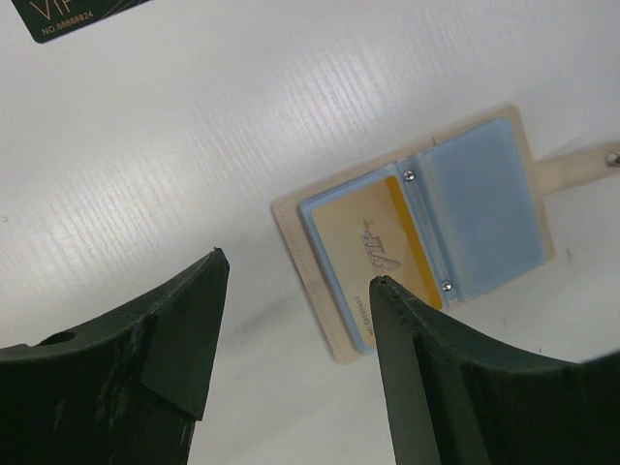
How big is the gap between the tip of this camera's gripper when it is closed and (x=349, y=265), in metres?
0.076

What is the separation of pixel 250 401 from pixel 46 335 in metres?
0.114

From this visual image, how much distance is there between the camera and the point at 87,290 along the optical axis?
19.7 cm

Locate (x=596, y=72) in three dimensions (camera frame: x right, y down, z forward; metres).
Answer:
(0.182, -0.106, 0.240)

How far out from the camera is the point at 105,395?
0.066m

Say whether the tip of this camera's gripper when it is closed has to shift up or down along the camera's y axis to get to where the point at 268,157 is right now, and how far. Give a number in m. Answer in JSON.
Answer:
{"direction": "up", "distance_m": 0.062}

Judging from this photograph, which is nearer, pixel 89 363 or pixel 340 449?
pixel 89 363

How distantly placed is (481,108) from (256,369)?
206 millimetres

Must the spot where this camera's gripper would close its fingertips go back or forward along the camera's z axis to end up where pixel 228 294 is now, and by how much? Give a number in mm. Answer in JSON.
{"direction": "forward", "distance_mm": 62}

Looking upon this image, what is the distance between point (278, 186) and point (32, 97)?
12.8 cm

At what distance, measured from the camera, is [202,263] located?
0.140 m

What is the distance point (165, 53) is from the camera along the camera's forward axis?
19.2cm

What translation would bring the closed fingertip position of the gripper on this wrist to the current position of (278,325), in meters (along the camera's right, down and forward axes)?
(-0.013, 0.032, 0.069)

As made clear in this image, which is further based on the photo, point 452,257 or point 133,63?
point 452,257

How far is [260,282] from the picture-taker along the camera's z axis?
8.41 inches

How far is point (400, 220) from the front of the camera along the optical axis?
221 millimetres

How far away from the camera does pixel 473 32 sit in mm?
222

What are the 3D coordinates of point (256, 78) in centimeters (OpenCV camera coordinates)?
(-3.0, -8.5, 20.2)

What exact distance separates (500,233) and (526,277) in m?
0.037

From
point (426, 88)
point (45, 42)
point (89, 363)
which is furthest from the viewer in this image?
point (426, 88)

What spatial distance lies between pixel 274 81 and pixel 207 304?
131 mm

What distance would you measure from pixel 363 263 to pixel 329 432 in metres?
0.107

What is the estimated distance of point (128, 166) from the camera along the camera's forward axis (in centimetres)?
19.5

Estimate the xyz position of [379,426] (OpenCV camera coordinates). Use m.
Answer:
(0.042, 0.120, 0.238)

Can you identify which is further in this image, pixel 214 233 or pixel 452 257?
pixel 452 257

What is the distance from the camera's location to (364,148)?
0.713 feet

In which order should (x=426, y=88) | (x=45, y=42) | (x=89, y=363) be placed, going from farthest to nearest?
(x=426, y=88), (x=45, y=42), (x=89, y=363)
